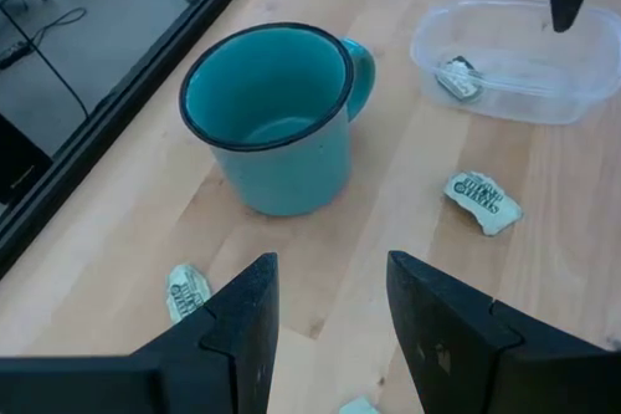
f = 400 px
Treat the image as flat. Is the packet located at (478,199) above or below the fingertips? above
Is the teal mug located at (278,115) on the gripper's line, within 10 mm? no
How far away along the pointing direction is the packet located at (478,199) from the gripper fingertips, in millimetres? 166 mm
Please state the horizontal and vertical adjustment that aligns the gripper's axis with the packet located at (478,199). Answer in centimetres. 11.9 cm right, 4.3 cm down
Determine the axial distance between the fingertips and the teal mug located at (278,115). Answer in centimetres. 24.5 cm
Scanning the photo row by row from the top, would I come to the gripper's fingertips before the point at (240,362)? yes
